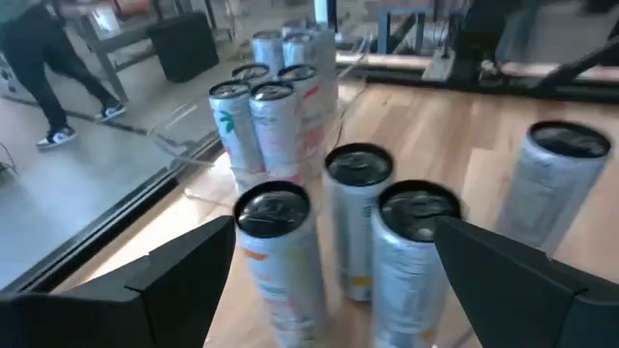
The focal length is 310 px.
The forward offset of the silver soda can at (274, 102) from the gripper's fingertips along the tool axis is 26.2 cm.
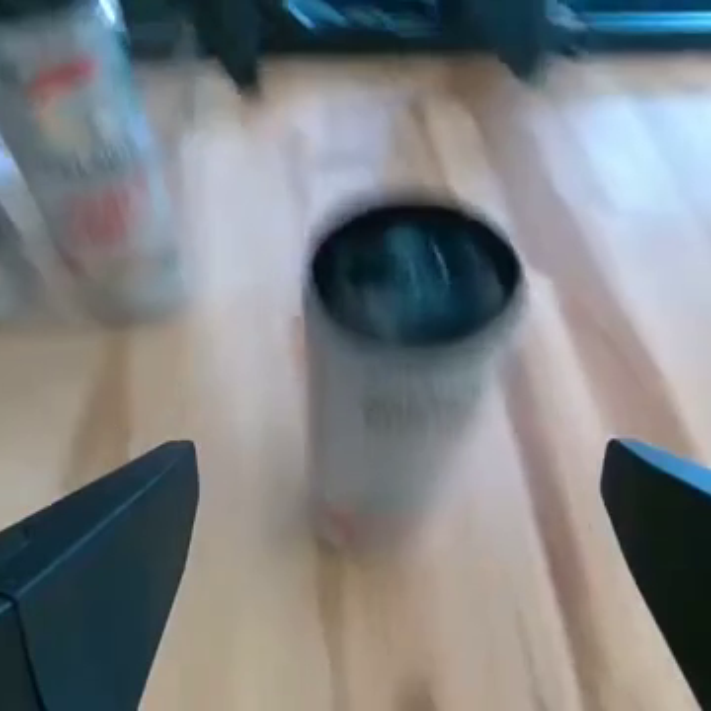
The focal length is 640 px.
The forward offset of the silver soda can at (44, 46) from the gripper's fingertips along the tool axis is 14.0 cm.
